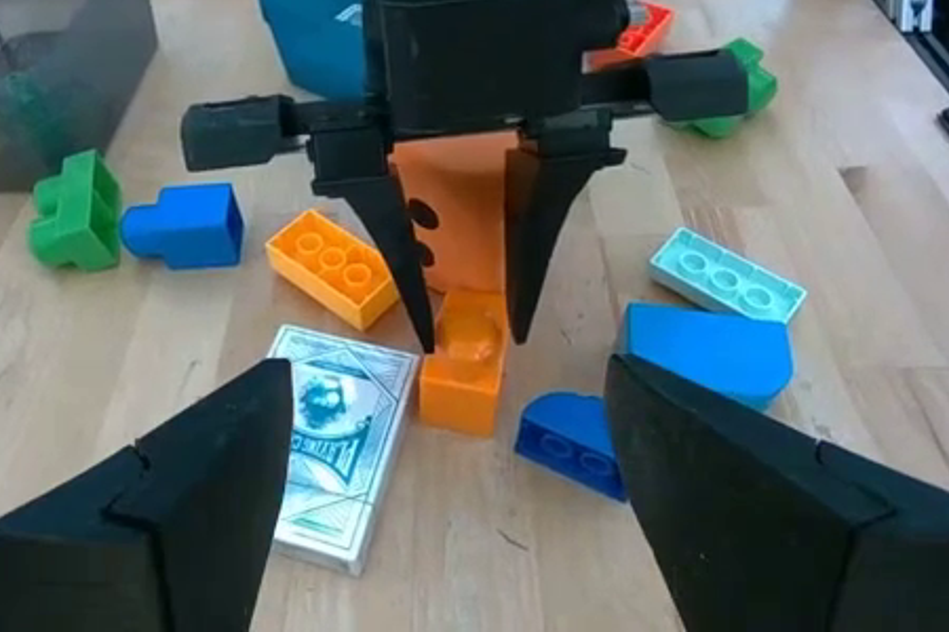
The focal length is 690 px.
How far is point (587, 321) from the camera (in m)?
0.325
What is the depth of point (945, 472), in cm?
26.7
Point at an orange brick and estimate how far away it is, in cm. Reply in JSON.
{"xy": [462, 369], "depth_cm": 26.8}
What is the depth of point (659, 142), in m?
0.406
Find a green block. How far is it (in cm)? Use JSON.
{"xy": [76, 196], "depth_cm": 35.6}
